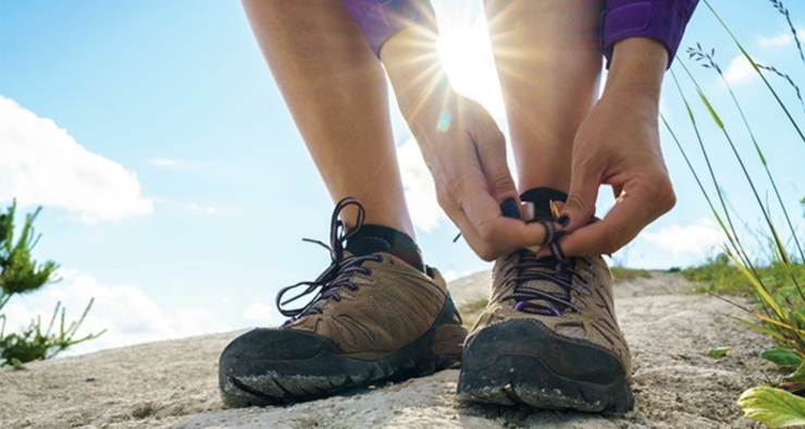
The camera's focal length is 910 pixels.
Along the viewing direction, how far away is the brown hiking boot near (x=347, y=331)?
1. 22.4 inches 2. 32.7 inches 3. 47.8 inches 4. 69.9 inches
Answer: 2
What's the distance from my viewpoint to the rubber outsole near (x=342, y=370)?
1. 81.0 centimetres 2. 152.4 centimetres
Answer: 1
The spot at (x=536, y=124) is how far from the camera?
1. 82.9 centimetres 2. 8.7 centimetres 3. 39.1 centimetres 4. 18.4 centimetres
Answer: 1
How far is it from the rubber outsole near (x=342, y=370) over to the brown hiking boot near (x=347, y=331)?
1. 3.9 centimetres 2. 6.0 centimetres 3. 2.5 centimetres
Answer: 1
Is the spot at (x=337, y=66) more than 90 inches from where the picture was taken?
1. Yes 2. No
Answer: 2
